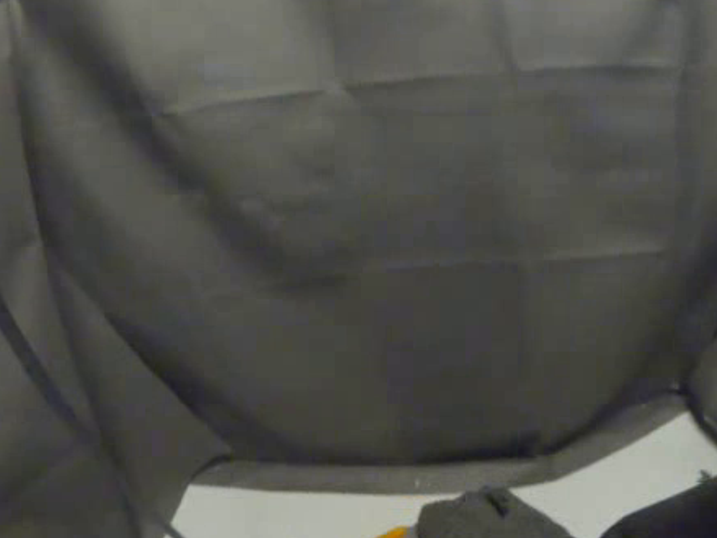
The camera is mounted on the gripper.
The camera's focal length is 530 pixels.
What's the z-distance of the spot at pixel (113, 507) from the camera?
The spot at pixel (113, 507) lies at roughly 0.993 metres from the camera.
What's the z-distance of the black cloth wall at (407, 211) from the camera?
The black cloth wall at (407, 211) lies at roughly 0.898 metres from the camera.
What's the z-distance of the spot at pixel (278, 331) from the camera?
The spot at pixel (278, 331) lies at roughly 0.997 metres from the camera.
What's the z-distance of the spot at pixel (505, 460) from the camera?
The spot at pixel (505, 460) lies at roughly 1.066 metres from the camera.
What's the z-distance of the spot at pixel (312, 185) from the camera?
The spot at pixel (312, 185) lies at roughly 0.891 metres from the camera.
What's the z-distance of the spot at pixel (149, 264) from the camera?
The spot at pixel (149, 264) lies at roughly 0.958 metres from the camera.
